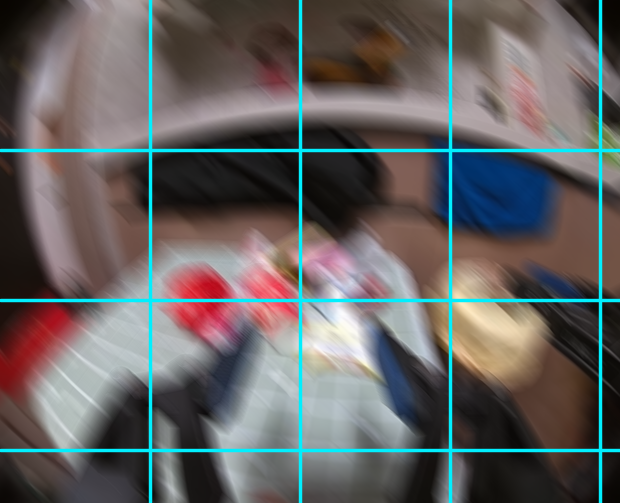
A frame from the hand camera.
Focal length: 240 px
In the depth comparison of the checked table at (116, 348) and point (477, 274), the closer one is the checked table at (116, 348).
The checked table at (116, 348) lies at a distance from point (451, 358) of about 55.8 cm.
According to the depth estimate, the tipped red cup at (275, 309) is 28.2 cm from the camera.
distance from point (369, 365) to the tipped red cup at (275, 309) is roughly 12.9 cm
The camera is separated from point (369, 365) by 24.7 cm.
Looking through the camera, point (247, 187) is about 45.5 cm away.
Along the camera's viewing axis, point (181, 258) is 52.3 cm out.
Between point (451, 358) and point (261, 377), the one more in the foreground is point (261, 377).
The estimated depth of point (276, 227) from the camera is 51.4 cm.
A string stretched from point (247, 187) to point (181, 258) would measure 24.4 cm.
